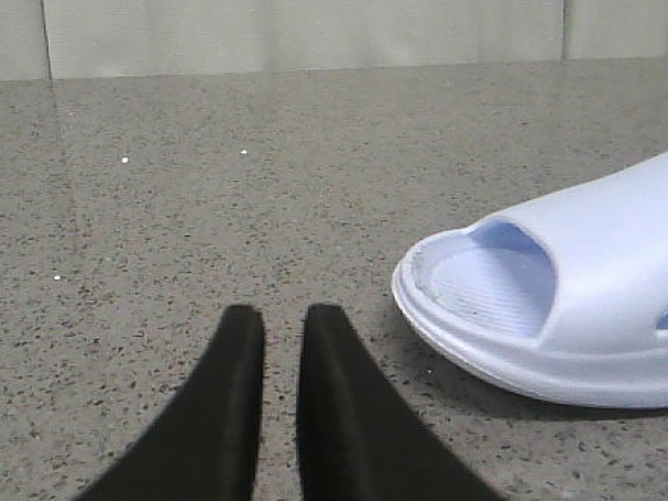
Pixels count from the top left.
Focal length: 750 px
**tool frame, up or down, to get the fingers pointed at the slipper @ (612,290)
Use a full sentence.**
To aim directly at the slipper @ (612,290), the end effector must shift, in its own frame, down.

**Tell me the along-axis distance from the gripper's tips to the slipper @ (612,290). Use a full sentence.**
The slipper @ (612,290) lies ahead of the gripper tips, along the gripper axis, by 105 mm.

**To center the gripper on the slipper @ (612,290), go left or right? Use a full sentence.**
Relative to the gripper, the slipper @ (612,290) is on the right.

